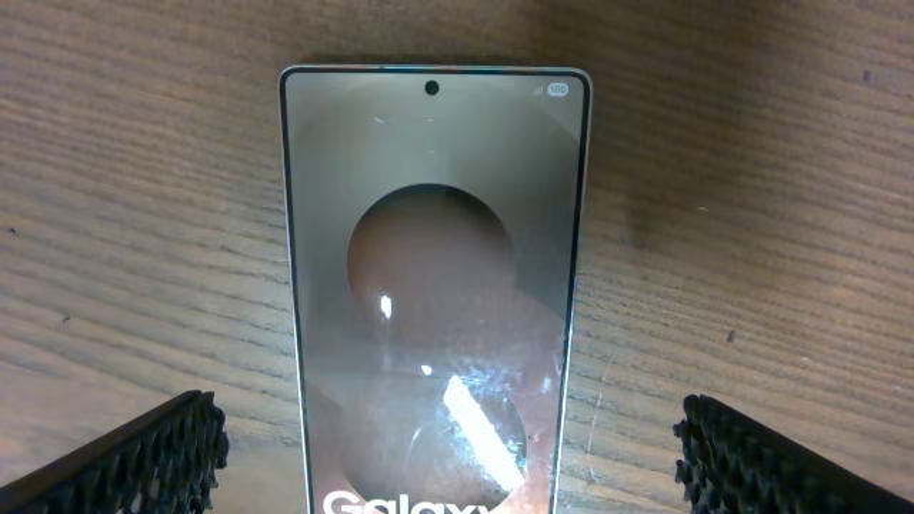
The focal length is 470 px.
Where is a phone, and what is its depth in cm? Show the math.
Location: (436, 150)
Opposite edges: (293, 289), (573, 289)
Apparent size = 573 − 293 = 280 px
Real size ≈ 7.5 cm
Depth = focal length × real size ÷ apparent size = 470 × 7.5 ÷ 280 = 12.6 cm
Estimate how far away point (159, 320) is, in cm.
13.8
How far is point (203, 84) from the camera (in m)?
0.121
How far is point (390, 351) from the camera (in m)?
0.130
